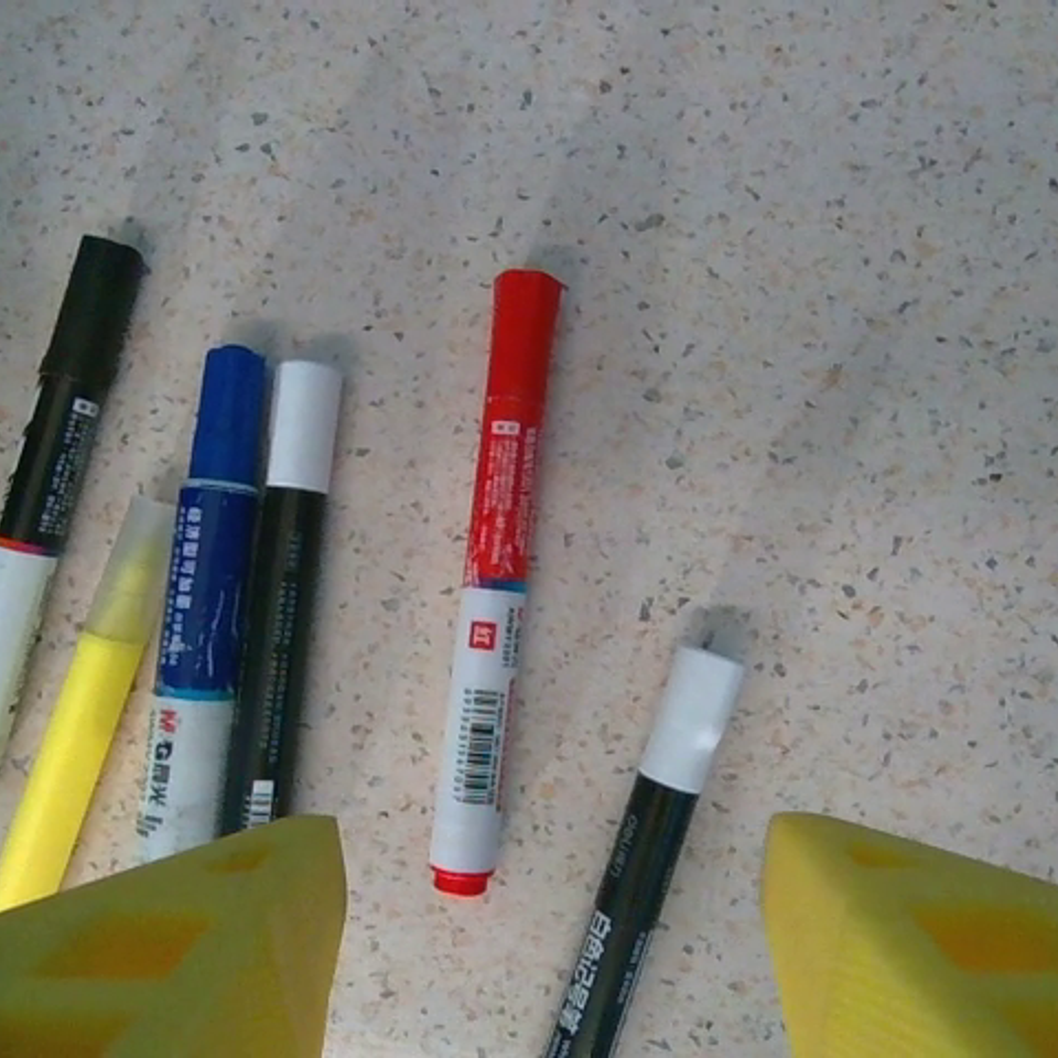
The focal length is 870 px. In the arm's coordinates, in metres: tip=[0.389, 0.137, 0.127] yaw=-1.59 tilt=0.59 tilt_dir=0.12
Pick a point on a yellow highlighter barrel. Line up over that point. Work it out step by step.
Yellow highlighter barrel: at (34, 860)
Where the gripper would land: (594, 744)
Offset right in the image ≈ -0.136 m
Offset up in the image ≈ -0.028 m
Image right, in the arm's axes = (cos(yaw), sin(yaw)) = (cos(-1.59), sin(-1.59)) = (-0.019, -1.000)
Image up, in the arm's axes = (-sin(yaw), cos(yaw)) = (1.000, -0.019)
Move = offset right × image right + offset up × image up = -0.136 × (-0.019, -1.000) + (-0.028) × (1.000, -0.019) = (-0.025, 0.137) m
New position = tip + move = (0.389, 0.137) + (-0.025, 0.137) = (0.364, 0.274) m
Length of the move = √((-0.025)² + 0.137²) = 0.139 m
Lined up before moving (within 0.02 m)? 0.139 ≥ 0.02, so no
